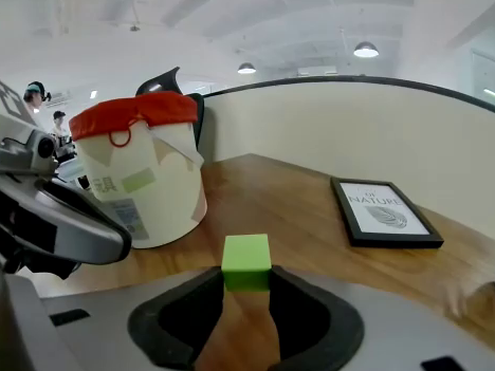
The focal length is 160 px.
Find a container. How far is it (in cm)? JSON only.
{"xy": [140, 184], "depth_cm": 16.6}
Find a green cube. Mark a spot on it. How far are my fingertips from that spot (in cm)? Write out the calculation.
Where the fingertips would meet: pixel (238, 261), depth ≈ 10.7 cm
Green cube: pixel (246, 259), depth ≈ 10.0 cm
Ahead = object depth - fingertip depth = 10.0 - 10.7 = -0.7 cm
Right of the fingertips ≈ 0.6 cm
Down from the fingertips ≈ -0.5 cm
Distance = sqrt(ahead^2 + right^2 + down^2) = sqrt((-0.7)^2 + 0.6^2 + (-0.5)^2) = 1.0 cm
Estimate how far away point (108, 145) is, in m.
0.136
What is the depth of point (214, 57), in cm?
405.8
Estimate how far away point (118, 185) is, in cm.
15.6
